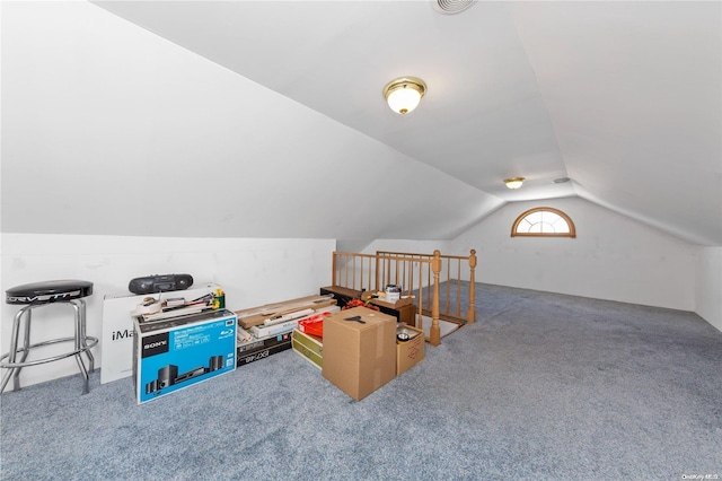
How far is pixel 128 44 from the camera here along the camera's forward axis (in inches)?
49.5

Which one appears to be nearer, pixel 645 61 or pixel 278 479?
pixel 645 61

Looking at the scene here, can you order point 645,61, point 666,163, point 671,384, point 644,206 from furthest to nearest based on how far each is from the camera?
point 644,206, point 671,384, point 666,163, point 645,61

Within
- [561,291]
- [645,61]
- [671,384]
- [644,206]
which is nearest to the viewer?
[645,61]

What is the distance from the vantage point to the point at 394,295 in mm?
2809

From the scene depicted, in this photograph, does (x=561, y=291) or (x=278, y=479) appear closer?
(x=278, y=479)

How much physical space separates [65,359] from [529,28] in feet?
13.0

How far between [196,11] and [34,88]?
0.97 meters

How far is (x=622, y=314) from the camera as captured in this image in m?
4.05

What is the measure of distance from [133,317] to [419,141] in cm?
310

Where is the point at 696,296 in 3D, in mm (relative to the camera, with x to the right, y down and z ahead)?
(5870, 977, 4246)

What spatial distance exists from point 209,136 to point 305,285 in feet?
7.84

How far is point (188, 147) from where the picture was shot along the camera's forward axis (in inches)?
71.9

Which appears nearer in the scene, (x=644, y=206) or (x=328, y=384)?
(x=328, y=384)

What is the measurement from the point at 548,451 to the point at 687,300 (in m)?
5.62

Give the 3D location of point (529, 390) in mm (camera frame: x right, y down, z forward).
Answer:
(1377, 1221, 1982)

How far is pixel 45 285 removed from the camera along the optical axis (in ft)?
5.57

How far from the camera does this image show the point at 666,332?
10.7 feet

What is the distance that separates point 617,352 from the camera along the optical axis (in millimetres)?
2652

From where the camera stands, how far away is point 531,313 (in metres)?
4.08

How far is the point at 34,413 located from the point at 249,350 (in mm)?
1318

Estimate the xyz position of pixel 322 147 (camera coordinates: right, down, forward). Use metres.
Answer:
(-0.38, -0.90, 2.35)

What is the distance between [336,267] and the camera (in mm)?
4379
